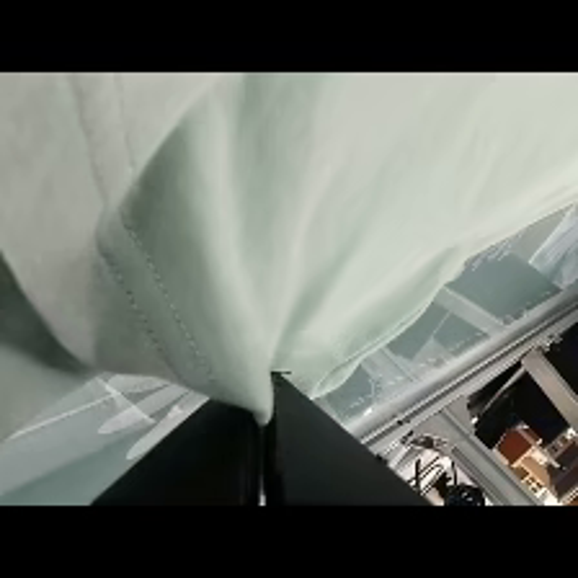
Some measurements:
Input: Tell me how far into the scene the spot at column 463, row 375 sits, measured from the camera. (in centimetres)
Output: 52.0 centimetres
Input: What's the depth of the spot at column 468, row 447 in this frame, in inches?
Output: 18.2 inches
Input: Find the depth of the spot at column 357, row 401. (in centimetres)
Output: 37.6 centimetres
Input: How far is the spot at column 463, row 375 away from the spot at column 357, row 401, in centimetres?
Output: 18.1 centimetres
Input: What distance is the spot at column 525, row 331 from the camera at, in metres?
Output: 0.567 metres
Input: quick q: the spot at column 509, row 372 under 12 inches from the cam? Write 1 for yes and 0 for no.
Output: 0
